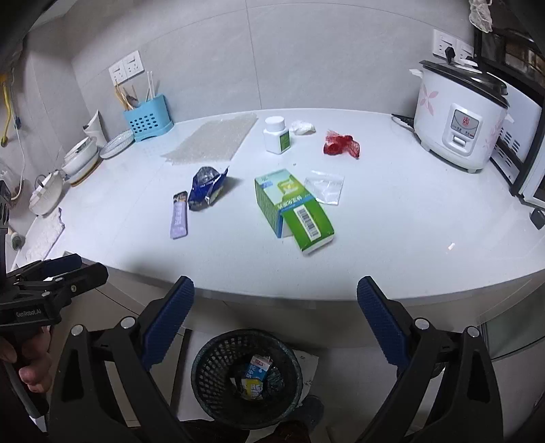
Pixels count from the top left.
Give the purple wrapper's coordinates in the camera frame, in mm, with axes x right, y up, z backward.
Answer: (-158, 6, -313)
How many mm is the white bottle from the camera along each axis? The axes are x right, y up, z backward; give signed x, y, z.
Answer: (-1, 162, -369)
